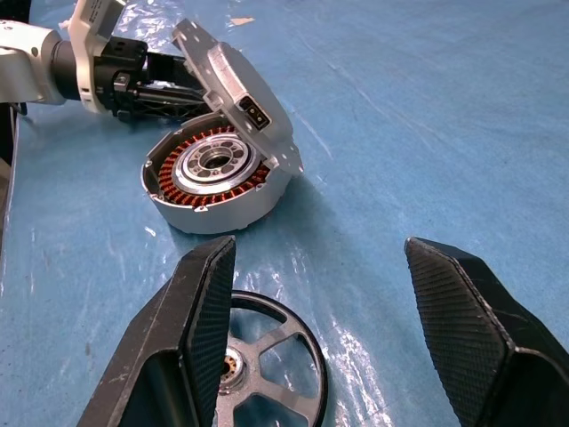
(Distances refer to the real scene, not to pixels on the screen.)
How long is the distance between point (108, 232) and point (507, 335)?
0.24m

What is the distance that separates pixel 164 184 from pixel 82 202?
9.1 cm

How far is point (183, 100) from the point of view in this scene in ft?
0.95

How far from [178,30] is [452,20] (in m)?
0.33

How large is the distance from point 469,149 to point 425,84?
8.6cm

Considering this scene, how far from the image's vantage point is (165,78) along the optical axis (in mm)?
307

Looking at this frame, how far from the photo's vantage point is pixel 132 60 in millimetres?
275

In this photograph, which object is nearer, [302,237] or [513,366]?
[513,366]

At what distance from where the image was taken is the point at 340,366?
0.525 feet

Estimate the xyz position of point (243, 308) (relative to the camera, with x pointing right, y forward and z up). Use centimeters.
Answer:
(-1.9, 18.0, -4.6)

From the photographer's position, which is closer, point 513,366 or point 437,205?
point 513,366

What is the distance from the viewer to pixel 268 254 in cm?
20.9

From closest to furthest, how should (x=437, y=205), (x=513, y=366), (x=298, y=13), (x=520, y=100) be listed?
(x=513, y=366)
(x=437, y=205)
(x=520, y=100)
(x=298, y=13)

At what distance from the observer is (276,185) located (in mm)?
206

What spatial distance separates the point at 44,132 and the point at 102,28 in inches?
5.49

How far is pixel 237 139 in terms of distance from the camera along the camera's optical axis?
234 mm

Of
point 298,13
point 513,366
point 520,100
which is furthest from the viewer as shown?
point 298,13

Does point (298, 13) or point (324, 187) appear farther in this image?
point (298, 13)

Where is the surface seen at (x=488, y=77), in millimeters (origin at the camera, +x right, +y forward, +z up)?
(171, 286, 116)

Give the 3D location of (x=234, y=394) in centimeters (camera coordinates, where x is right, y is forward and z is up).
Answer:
(-1.7, 13.2, -6.6)

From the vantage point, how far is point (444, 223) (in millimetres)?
204

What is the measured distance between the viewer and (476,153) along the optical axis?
0.23 m

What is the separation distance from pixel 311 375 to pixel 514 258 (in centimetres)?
12.1
